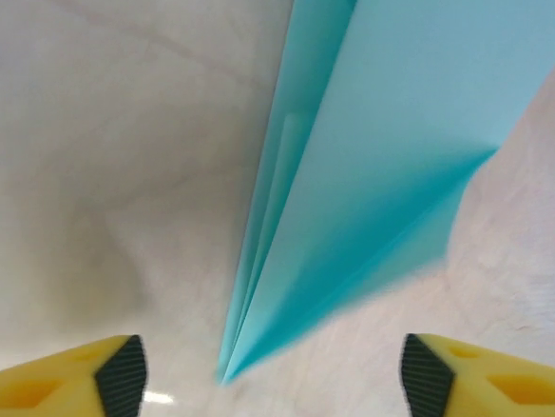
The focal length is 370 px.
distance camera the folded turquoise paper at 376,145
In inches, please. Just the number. 4.4
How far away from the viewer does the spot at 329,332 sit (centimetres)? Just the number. 14.2
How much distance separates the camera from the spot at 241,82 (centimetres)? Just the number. 8.8
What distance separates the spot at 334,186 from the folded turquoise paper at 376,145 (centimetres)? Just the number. 1.7
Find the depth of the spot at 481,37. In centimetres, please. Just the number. 11.1
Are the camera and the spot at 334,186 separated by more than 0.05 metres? yes
